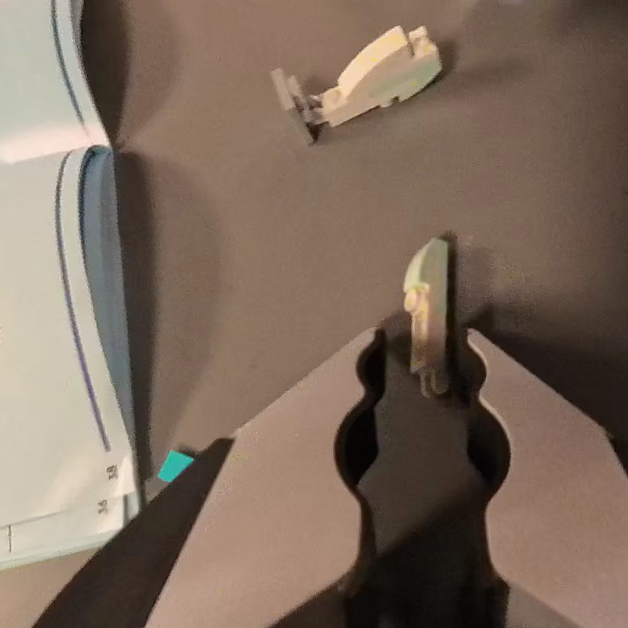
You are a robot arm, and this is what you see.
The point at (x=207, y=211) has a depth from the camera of 18.9 cm.
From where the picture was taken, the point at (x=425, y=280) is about 14.9 cm away.
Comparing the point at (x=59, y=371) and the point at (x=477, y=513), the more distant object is the point at (x=59, y=371).
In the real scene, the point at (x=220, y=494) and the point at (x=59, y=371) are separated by 9.0 cm, point to point.
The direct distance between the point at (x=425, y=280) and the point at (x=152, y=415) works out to 8.7 cm.
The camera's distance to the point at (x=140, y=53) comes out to 22.3 cm.
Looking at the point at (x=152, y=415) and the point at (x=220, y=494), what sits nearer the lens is the point at (x=220, y=494).
